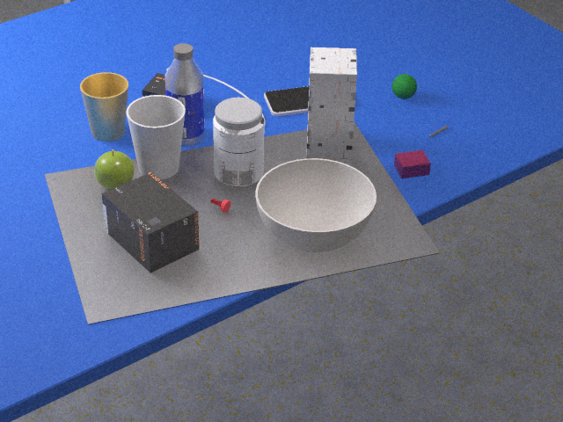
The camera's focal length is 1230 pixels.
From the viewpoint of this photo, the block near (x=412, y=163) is 6.3 feet away.
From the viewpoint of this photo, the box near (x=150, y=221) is 5.6 feet away.
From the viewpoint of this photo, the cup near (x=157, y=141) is 6.1 feet away.
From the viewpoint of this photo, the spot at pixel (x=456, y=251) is 10.4 feet away.
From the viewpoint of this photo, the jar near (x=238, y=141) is 6.0 feet away.
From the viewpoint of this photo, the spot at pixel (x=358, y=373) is 9.3 feet away.
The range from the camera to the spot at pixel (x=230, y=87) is 7.0 feet.
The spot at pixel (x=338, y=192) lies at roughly 6.0 feet from the camera.
